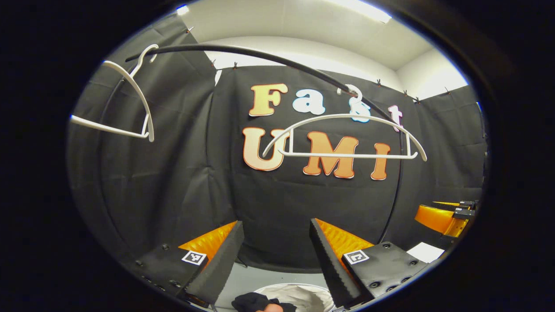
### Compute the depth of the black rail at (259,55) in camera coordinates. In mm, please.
189 millimeters

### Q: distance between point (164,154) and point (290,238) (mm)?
1024 millimeters

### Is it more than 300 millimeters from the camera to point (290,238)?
yes

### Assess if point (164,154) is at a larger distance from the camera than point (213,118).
no

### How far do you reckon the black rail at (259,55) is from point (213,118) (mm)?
946 millimeters

